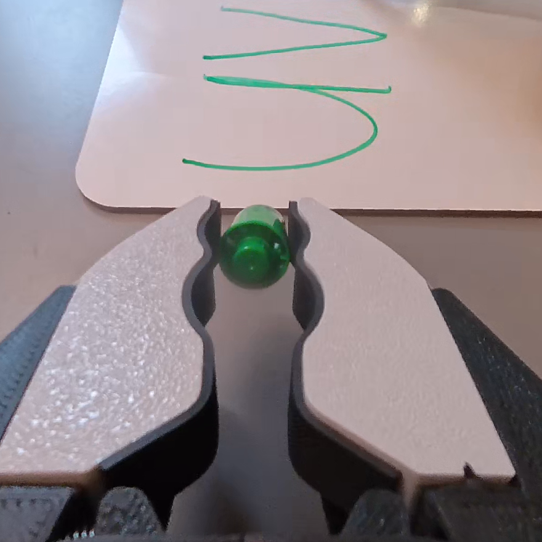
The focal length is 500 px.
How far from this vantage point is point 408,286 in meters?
0.097

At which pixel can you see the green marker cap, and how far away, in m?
(252, 254), 0.117 m

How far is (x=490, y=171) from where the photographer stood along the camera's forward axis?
0.671 feet

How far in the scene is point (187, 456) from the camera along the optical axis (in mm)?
74

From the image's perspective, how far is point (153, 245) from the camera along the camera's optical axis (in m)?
0.105

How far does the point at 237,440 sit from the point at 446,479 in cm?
9.7

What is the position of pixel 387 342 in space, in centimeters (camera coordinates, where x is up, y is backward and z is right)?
(-1.2, -8.4, 1.9)

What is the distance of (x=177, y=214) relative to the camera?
116 mm

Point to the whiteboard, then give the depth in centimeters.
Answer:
[496,133], 21.5 centimeters

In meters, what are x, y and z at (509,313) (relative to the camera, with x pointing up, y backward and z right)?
(-0.014, -0.176, 0.082)

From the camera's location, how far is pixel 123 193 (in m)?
0.195

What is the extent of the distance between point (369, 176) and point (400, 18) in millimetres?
110

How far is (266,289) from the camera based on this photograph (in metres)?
0.178

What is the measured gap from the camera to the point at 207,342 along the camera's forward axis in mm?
83
